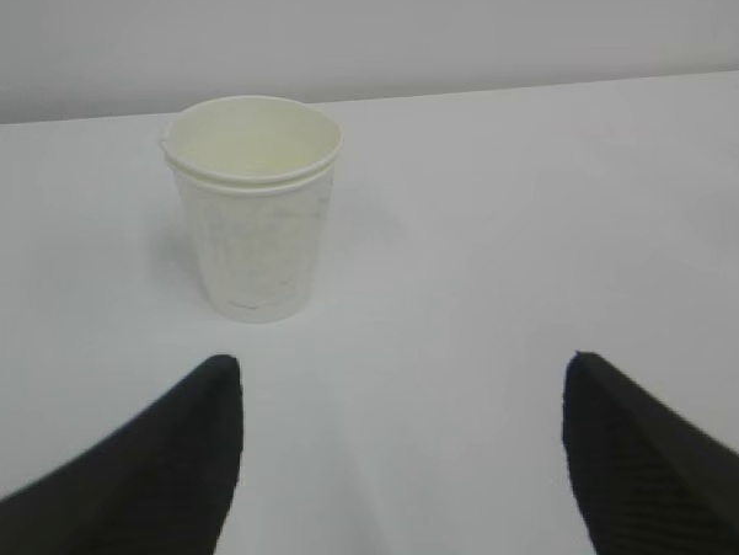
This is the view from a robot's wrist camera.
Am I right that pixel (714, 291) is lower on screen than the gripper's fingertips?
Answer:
No.
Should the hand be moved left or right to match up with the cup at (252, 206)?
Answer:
Looks like left.
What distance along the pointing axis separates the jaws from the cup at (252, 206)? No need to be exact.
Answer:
Around 12 centimetres to go.
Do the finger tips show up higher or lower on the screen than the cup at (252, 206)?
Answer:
The finger tips are lower in the shot.
